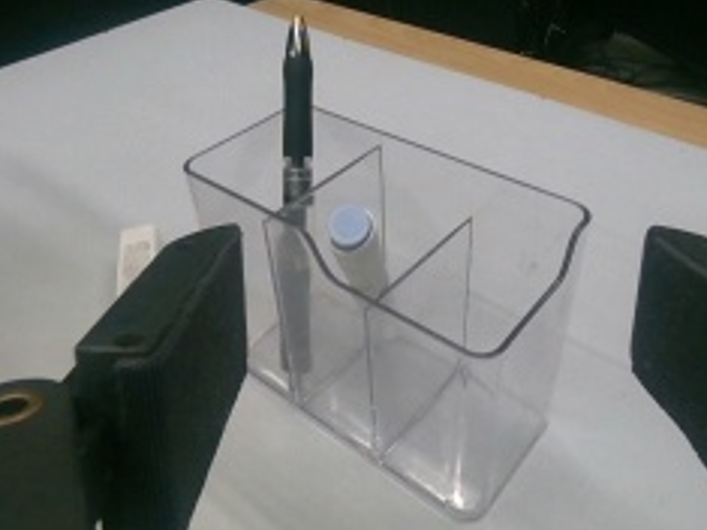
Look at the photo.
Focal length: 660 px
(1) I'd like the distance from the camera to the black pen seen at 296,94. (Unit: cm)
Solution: Looks like 25 cm.
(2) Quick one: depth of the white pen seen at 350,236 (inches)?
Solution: Somewhere near 6 in.
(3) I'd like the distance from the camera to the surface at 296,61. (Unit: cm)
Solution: The camera is 25 cm from the surface at 296,61.
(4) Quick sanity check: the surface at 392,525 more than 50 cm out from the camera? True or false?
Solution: false
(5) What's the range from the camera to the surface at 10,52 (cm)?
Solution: About 101 cm.
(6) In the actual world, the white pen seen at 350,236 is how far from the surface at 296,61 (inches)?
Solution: Straight line: 5 in.
